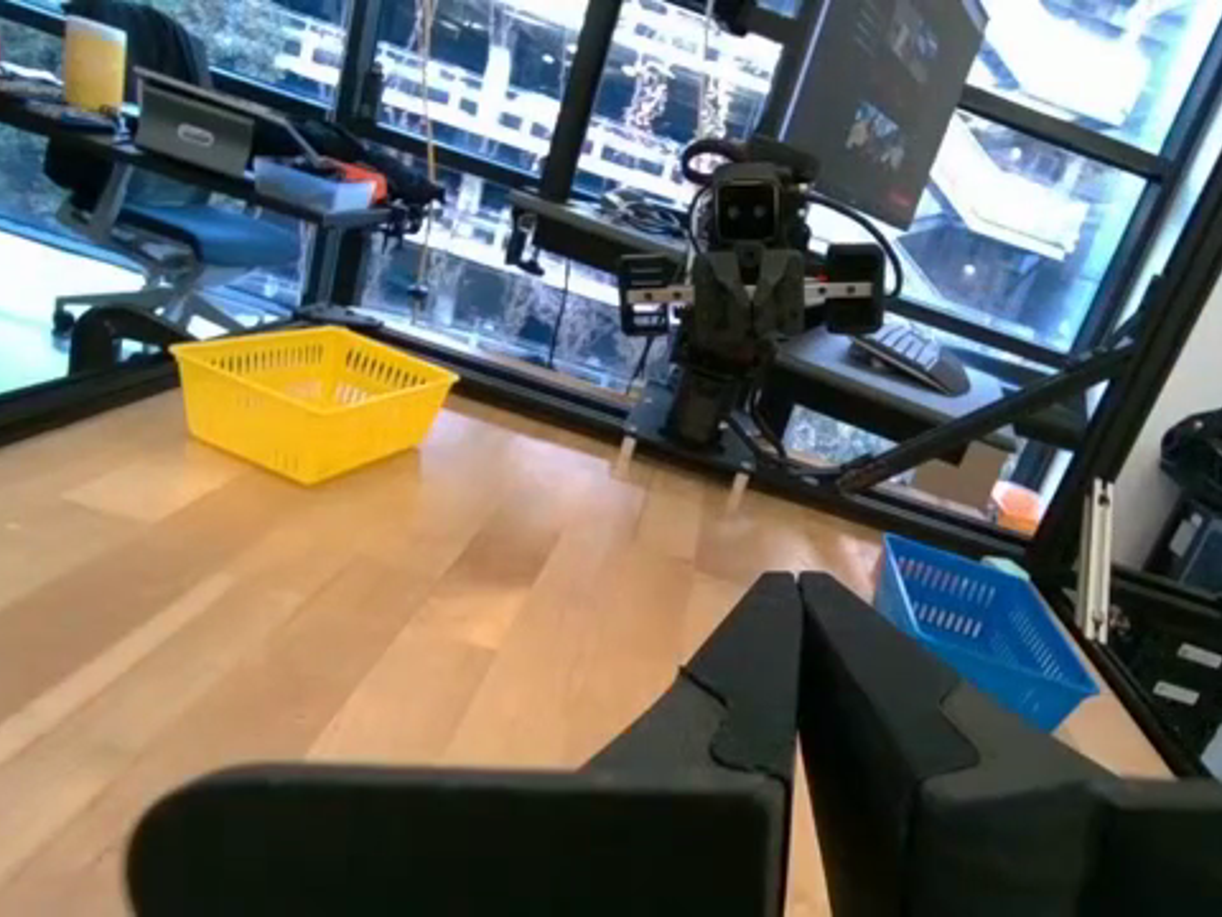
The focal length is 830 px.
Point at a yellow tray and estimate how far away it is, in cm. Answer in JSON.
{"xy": [281, 419], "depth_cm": 49.4}
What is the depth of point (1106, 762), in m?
0.535
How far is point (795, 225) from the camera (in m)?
0.609
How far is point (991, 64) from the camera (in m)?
3.300
